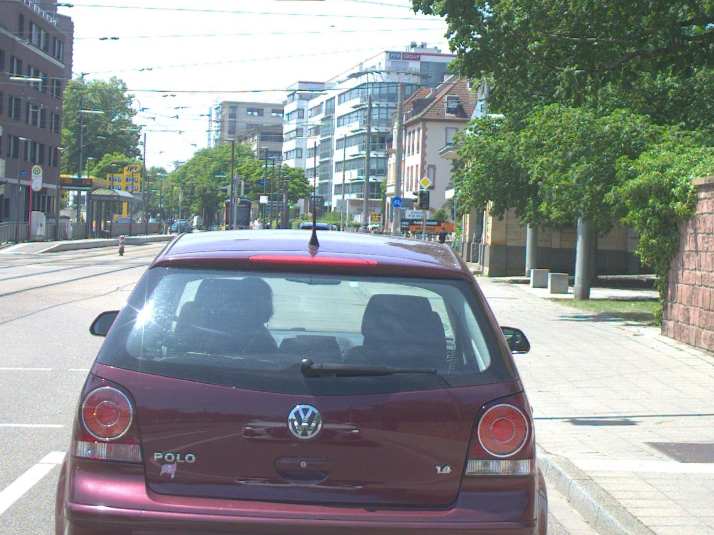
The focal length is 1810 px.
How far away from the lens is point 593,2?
26.5 meters

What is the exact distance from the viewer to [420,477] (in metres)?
5.56

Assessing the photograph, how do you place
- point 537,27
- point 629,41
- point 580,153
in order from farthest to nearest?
point 580,153 → point 629,41 → point 537,27

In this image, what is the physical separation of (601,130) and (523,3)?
529 inches

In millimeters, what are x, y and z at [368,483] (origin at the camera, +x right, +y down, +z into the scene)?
(33, 654, 5527)

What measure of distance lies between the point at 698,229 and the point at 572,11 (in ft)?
27.9

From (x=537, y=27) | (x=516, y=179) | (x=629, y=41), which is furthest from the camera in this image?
(x=516, y=179)

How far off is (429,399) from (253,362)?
26.7 inches

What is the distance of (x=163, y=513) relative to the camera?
5.48 meters

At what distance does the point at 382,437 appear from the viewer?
5.51 m

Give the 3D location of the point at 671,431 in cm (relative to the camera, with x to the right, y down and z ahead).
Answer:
(238, 123, 1369)

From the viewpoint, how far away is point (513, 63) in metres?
29.7

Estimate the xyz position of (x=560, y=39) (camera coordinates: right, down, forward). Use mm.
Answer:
(3325, -3710, 29577)

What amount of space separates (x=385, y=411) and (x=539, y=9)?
22.1 meters

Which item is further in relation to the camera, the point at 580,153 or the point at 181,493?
the point at 580,153

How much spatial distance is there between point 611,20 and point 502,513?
21790 mm

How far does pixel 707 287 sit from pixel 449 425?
54.8 ft

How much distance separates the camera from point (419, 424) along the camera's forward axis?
5491 mm

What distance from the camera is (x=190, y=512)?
553 centimetres

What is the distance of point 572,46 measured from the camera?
2996cm

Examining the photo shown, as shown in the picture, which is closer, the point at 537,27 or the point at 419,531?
the point at 419,531

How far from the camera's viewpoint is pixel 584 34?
29416mm

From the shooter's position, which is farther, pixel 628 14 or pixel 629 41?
pixel 629 41
